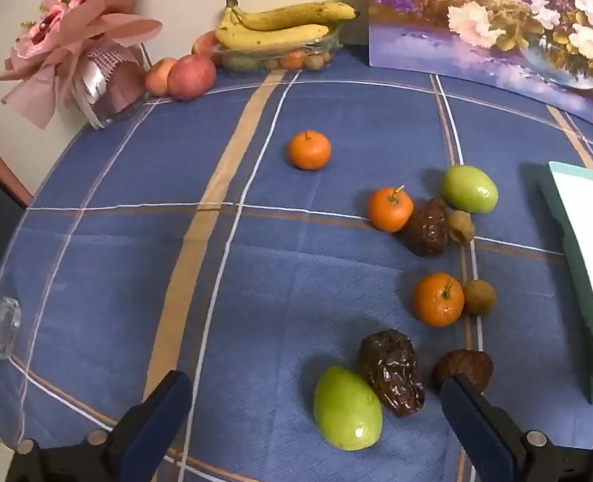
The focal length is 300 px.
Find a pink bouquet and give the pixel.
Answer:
[79,54]

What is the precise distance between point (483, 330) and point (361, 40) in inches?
19.51

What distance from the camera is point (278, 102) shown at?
0.355 meters

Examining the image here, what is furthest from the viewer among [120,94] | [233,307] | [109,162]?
[120,94]

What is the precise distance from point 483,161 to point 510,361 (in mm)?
201

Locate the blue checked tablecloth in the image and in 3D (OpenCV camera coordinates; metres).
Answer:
[163,244], at (-0.125, 0.001, 0.263)

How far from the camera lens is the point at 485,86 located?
13.59 inches

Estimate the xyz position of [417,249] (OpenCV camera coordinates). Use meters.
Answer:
(0.089, 0.005, 0.210)

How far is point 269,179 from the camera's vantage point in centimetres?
28.3

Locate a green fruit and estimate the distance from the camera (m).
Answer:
(347, 408), 0.141 m

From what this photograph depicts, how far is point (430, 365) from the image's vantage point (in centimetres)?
17.4

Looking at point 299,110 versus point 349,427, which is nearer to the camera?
point 349,427

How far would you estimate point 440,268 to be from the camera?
0.689ft

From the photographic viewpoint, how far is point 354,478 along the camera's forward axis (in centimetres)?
14.1

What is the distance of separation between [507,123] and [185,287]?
410 millimetres

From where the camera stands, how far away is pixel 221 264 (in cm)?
24.1

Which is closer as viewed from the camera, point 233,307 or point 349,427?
point 349,427

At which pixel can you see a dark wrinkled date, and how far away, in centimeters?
[391,372], 15.1 centimeters

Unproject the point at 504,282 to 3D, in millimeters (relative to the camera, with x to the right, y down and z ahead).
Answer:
(164, 27, 195)

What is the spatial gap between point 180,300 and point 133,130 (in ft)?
1.068

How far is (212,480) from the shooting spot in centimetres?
15.0
